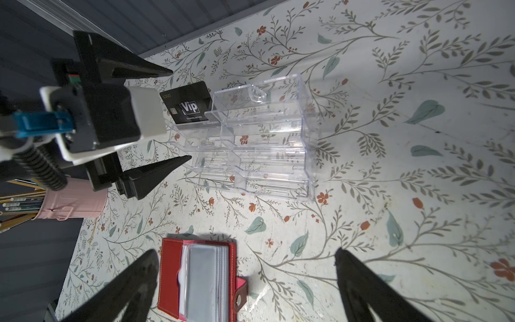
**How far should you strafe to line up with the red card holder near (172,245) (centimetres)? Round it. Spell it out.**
left by fourteen centimetres

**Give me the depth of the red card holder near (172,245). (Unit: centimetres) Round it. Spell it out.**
thirty-one centimetres

